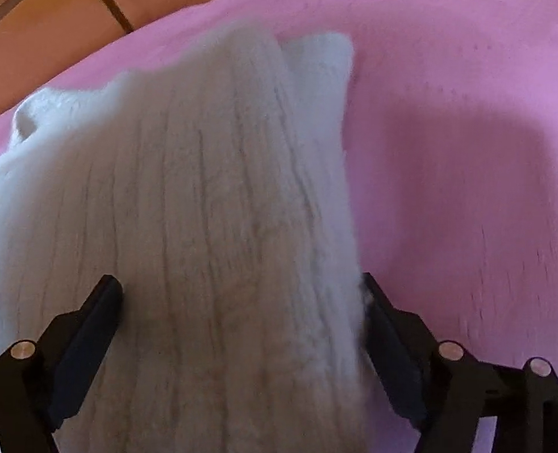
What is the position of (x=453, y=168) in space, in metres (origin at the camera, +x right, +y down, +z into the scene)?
(0.075, -0.023, 0.136)

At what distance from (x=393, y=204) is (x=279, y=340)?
7.8 centimetres

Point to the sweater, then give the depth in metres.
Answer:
[189,164], 0.125 metres

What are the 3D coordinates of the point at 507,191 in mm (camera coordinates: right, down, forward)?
(94, -12, 121)

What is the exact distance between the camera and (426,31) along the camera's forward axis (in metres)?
0.193

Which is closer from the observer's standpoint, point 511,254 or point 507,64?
point 511,254

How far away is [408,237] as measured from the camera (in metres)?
0.128

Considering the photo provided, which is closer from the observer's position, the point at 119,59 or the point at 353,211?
the point at 353,211

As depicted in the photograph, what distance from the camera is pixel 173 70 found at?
173mm

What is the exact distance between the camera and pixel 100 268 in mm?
118

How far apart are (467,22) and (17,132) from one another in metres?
0.380

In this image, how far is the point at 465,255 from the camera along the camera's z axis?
11.6 cm

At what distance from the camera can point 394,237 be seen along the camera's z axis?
0.427 feet

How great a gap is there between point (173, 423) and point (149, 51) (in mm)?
362

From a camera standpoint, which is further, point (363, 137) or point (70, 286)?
point (363, 137)

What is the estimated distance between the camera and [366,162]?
15.5 centimetres

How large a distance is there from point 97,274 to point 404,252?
114 mm

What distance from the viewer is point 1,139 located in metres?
0.377
